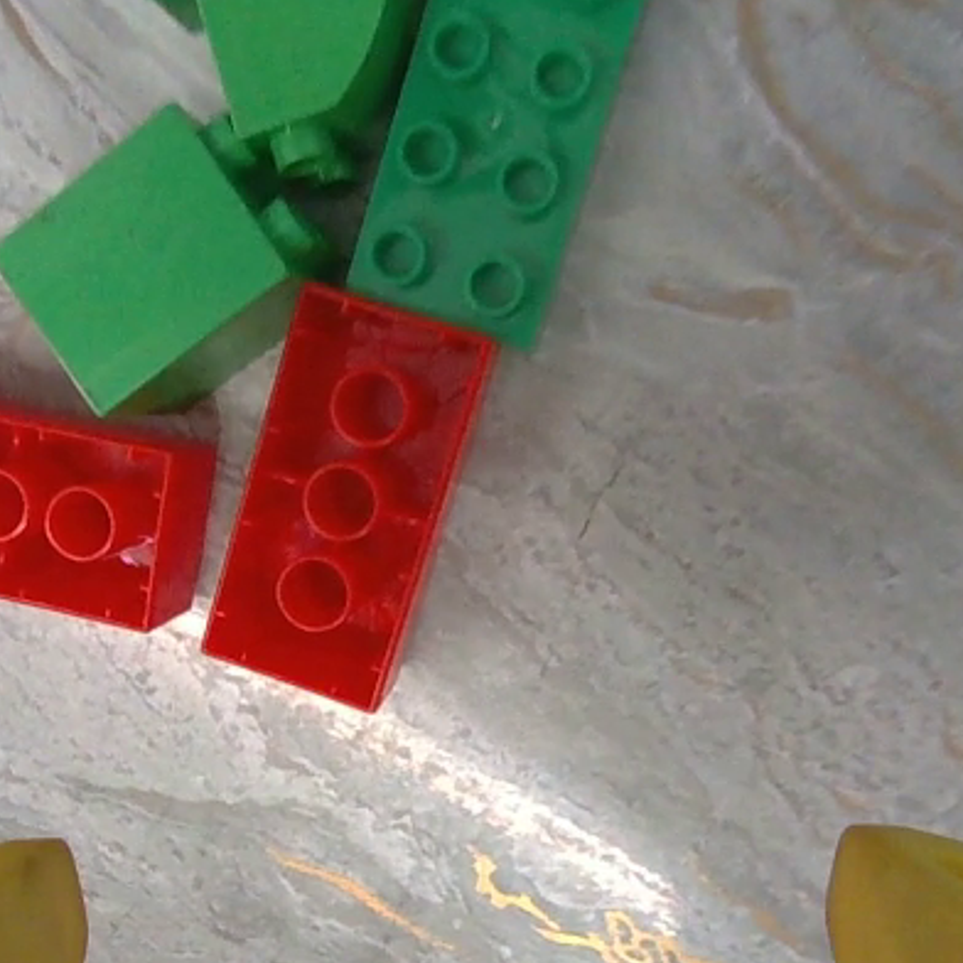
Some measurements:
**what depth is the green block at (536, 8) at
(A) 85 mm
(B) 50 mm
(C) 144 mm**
(C)

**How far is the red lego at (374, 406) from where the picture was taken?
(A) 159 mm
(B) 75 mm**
(A)

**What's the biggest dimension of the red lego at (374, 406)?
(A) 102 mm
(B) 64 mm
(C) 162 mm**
(B)

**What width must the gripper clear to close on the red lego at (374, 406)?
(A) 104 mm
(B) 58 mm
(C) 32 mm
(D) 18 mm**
(C)

